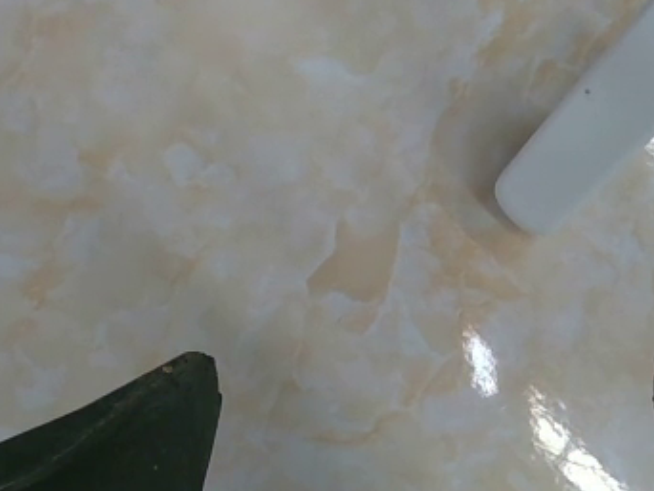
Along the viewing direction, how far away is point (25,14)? That's 12.6 inches.
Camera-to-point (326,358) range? 11.4 inches or so.
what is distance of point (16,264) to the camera I'd say 12.2 inches.
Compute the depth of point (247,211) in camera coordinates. Somewhere near 11.8 inches.
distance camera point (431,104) Its depth is about 11.6 inches.
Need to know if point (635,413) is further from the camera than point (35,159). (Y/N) N
